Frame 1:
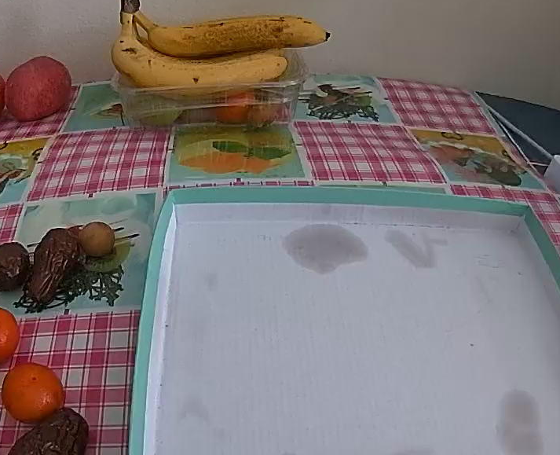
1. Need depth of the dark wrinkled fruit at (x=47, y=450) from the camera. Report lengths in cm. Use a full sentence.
The dark wrinkled fruit at (x=47, y=450) appears at a camera distance of 19.9cm.
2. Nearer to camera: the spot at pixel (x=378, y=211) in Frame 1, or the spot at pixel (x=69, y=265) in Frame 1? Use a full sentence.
Looking at the spot at pixel (x=378, y=211) in Frame 1 and the spot at pixel (x=69, y=265) in Frame 1, the camera sits closer to the spot at pixel (x=69, y=265) in Frame 1.
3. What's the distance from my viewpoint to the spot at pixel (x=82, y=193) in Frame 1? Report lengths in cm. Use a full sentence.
The spot at pixel (x=82, y=193) in Frame 1 lies at roughly 38.8cm from the camera.
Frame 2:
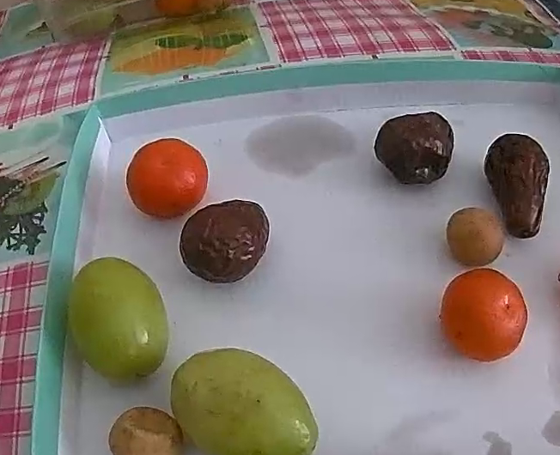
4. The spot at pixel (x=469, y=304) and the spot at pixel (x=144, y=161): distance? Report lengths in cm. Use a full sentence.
The vector from the spot at pixel (x=469, y=304) to the spot at pixel (x=144, y=161) has a length of 15.7cm.
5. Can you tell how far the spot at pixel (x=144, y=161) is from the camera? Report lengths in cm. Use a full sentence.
The spot at pixel (x=144, y=161) appears at a camera distance of 24.4cm.
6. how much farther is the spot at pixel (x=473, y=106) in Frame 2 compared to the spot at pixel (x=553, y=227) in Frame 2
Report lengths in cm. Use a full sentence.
Along the viewing axis, the spot at pixel (x=473, y=106) in Frame 2 lies beyond the spot at pixel (x=553, y=227) in Frame 2 by 6.2cm.
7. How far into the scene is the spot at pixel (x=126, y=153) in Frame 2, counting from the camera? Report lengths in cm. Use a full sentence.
From the lens, the spot at pixel (x=126, y=153) in Frame 2 is about 29.8cm away.
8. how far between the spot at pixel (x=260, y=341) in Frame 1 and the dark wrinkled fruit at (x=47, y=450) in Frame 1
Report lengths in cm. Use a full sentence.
distance from the spot at pixel (x=260, y=341) in Frame 1 to the dark wrinkled fruit at (x=47, y=450) in Frame 1 is roughly 14.1cm
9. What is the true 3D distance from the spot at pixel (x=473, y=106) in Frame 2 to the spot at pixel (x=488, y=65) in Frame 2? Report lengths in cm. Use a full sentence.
From the spot at pixel (x=473, y=106) in Frame 2 to the spot at pixel (x=488, y=65) in Frame 2 it is 2.9cm.
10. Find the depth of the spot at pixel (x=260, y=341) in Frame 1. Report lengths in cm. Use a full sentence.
The spot at pixel (x=260, y=341) in Frame 1 appears at a camera distance of 28.8cm.
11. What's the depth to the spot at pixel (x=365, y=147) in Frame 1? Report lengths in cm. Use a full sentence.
The spot at pixel (x=365, y=147) in Frame 1 sits 46.1cm from the camera.
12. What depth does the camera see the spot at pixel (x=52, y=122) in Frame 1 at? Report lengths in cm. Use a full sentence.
The spot at pixel (x=52, y=122) in Frame 1 is at a depth of 49.9cm.
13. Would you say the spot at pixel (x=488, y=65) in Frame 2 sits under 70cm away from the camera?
Yes.
